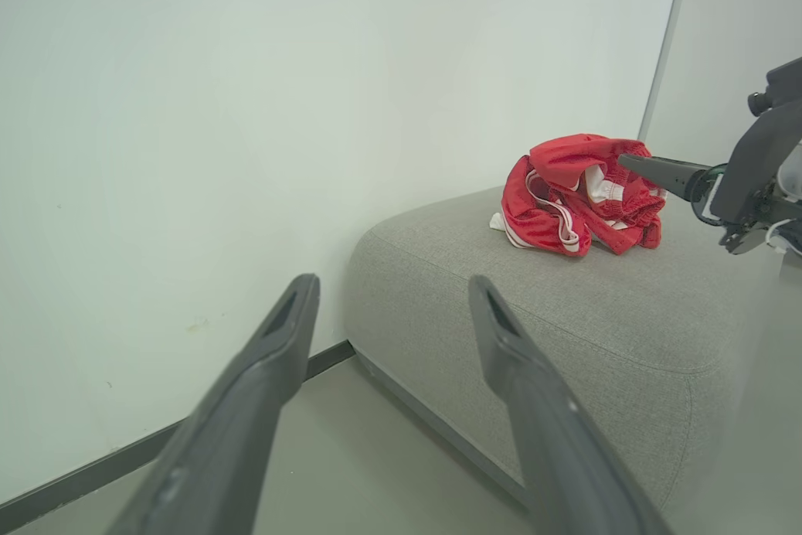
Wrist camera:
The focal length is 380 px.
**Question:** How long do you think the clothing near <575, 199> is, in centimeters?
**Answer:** I'd guess 21.7 cm.

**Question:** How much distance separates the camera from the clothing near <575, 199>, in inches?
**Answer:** The clothing near <575, 199> sits about 20.5 in away.

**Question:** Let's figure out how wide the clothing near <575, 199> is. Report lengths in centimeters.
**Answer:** 15.2 cm, roughly.

